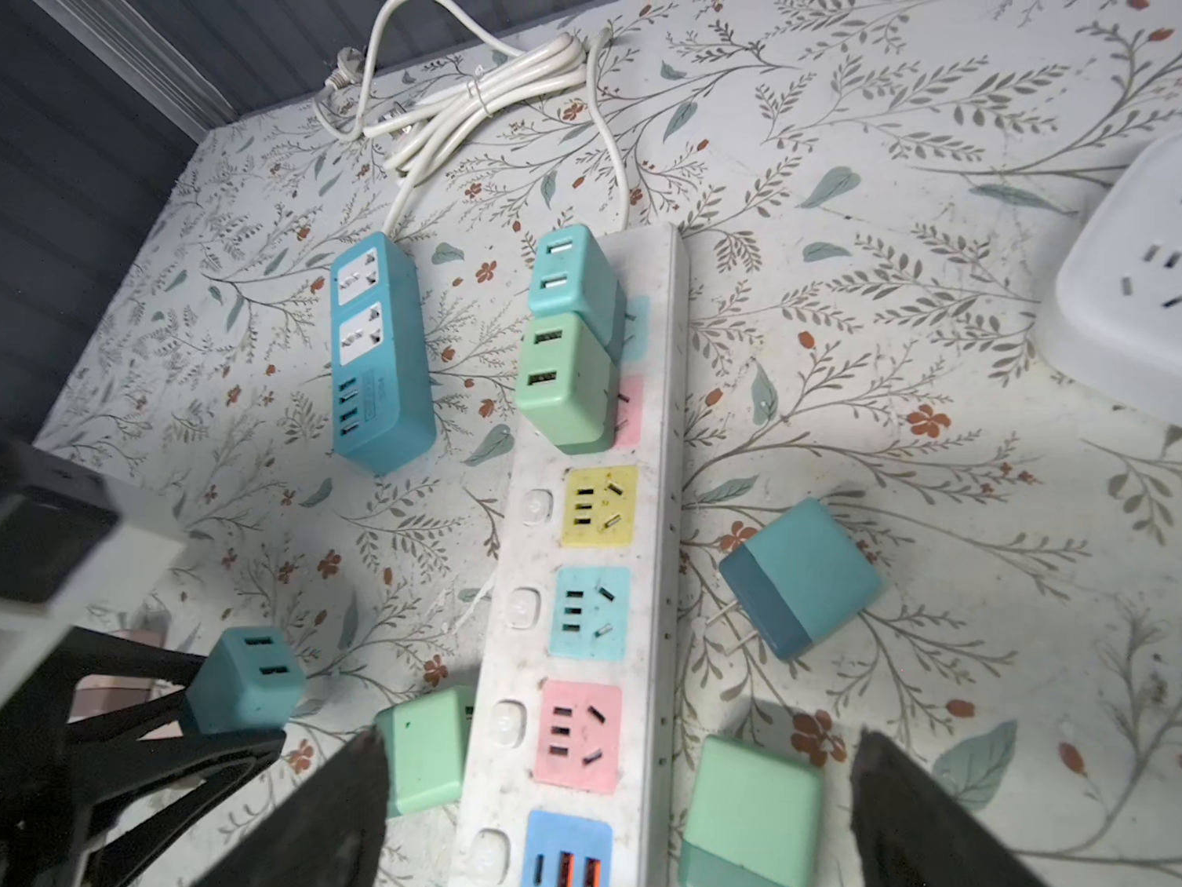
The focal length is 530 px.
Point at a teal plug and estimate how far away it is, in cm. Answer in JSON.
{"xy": [799, 575], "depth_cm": 19.3}
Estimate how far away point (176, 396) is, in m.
0.45
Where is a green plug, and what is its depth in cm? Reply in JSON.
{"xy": [751, 823], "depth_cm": 17.2}
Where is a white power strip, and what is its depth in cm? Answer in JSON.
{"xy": [523, 554], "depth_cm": 23.5}
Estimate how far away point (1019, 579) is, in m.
0.19
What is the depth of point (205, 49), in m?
0.60
